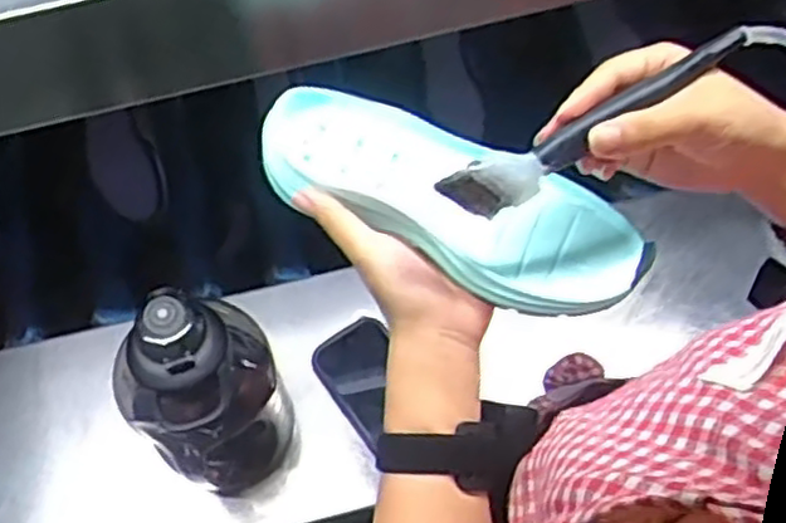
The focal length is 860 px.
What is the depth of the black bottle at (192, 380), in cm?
71.7
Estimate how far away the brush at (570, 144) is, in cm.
43.8
